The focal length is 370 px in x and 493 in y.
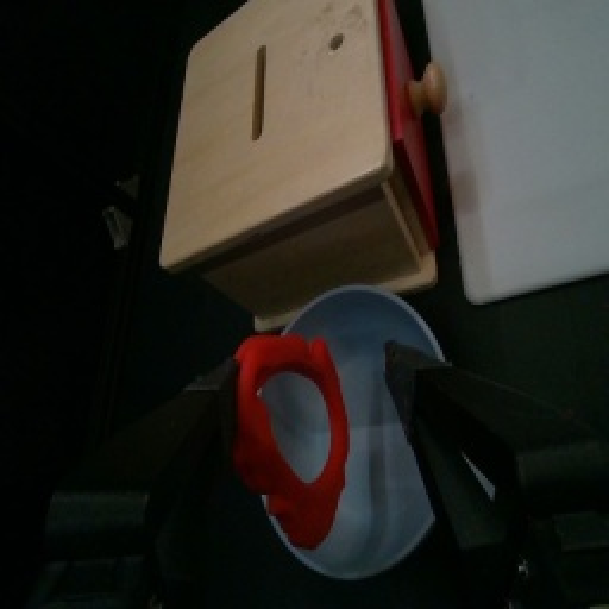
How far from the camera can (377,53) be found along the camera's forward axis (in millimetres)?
180

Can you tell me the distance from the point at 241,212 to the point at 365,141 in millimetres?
71

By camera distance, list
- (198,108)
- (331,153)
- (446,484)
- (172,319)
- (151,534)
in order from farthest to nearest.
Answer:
(172,319) → (198,108) → (331,153) → (446,484) → (151,534)

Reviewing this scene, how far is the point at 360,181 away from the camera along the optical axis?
6.56 inches

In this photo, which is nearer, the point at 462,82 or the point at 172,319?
the point at 462,82

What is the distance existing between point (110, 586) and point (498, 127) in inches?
10.75

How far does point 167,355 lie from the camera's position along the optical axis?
14.05 inches

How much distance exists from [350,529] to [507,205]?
17.4 cm

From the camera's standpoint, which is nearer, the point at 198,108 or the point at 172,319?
the point at 198,108

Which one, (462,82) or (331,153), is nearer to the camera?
(331,153)

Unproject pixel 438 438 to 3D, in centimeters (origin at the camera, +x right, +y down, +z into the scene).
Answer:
(4.3, 3.2, 11.8)

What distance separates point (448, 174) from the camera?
254mm

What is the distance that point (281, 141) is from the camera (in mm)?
198

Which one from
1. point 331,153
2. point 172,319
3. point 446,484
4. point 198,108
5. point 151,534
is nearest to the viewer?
point 151,534

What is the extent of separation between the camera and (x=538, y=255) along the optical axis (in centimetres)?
21.2

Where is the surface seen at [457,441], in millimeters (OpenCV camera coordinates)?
(40, 26, 96)

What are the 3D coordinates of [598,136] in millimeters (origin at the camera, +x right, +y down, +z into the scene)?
(170, -73, 212)

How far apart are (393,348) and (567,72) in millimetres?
202

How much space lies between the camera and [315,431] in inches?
9.81

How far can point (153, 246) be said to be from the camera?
0.417 m

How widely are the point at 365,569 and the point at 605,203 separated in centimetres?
19.4

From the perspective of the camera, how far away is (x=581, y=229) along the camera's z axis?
0.204 m

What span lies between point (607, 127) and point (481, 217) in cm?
7.4
